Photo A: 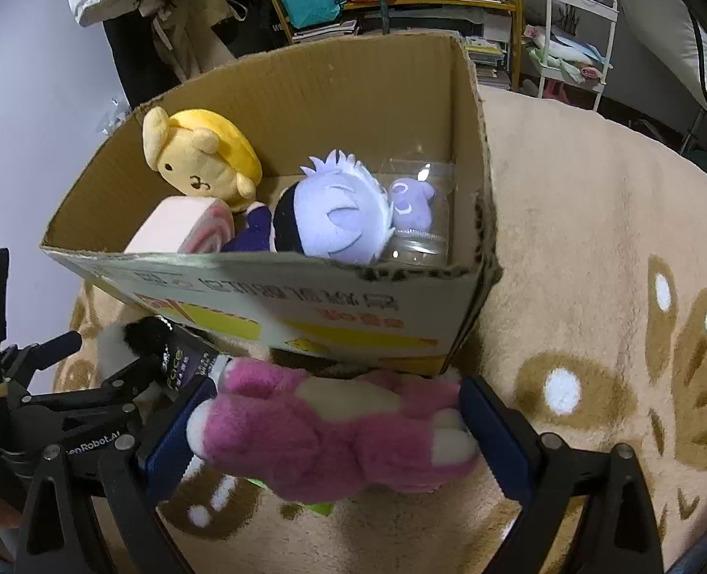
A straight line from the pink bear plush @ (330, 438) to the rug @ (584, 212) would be 9 in long.
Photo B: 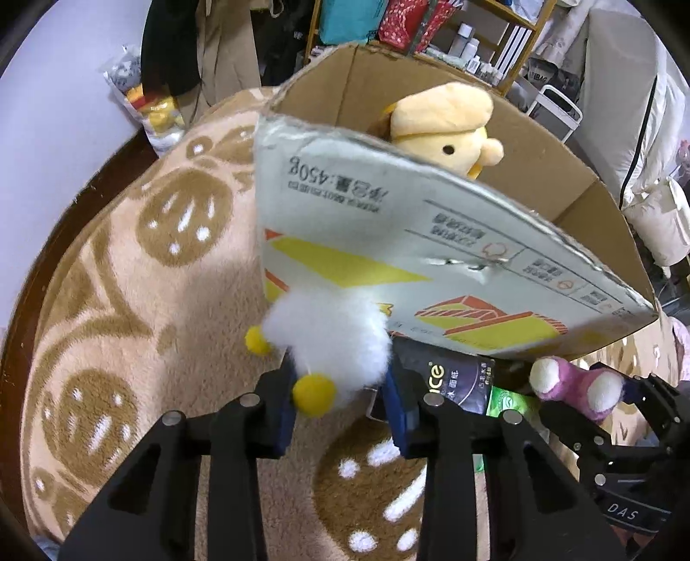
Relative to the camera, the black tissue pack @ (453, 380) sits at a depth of 5 in.
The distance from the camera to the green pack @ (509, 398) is 5 in.
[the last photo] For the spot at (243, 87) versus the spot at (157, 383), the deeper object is the spot at (243, 87).
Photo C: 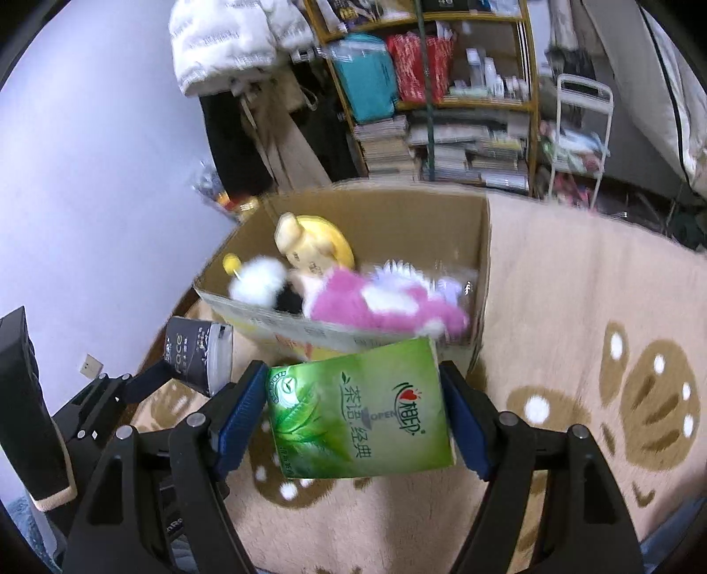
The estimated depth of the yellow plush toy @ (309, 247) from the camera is 10 in.
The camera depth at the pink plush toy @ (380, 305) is 8 in.
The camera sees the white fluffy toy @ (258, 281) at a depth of 8 in.
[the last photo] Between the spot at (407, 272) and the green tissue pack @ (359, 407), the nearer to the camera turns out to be the green tissue pack @ (359, 407).
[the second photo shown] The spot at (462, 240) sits 3 in from the camera.
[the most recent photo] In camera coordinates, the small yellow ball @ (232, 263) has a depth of 9 in.
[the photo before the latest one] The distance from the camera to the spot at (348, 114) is 6 in.
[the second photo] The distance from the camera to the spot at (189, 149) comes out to 9 in.
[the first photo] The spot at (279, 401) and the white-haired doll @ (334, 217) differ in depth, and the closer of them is the spot at (279, 401).
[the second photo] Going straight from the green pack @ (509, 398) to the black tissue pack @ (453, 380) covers 2 in.
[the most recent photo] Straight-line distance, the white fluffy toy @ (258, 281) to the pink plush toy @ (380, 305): 4 in.
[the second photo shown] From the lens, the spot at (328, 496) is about 4 in away.
